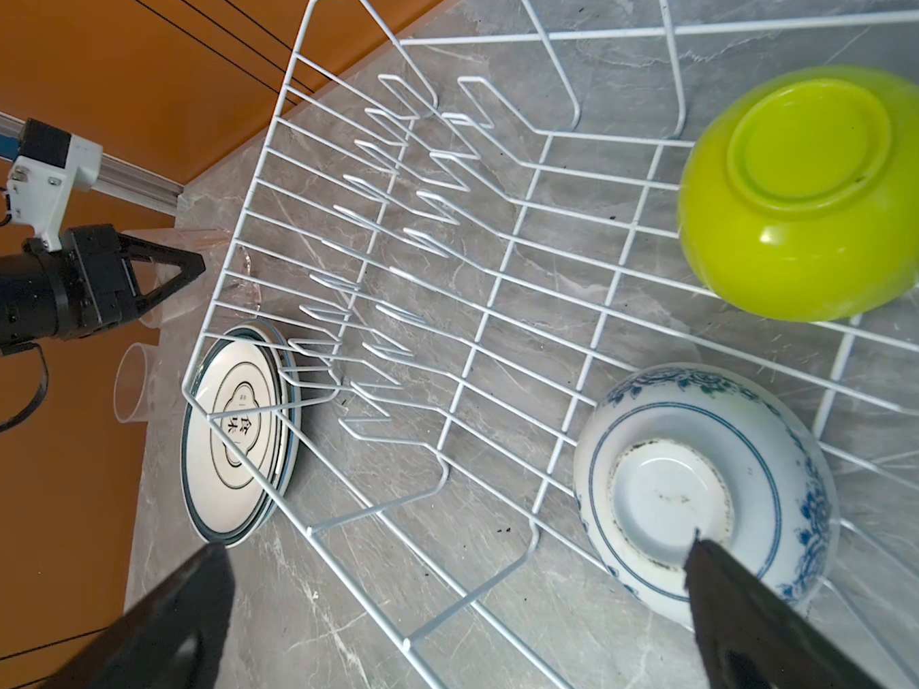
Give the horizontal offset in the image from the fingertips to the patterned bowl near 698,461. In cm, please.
right by 9.8
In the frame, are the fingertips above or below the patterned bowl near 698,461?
below
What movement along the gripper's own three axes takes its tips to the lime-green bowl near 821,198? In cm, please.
right by 14.2, up by 4.2 and forward by 11.1
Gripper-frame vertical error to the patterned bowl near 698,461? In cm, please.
down by 4.8
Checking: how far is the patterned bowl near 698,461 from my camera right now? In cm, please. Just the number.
18.3
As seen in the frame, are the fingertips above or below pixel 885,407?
below
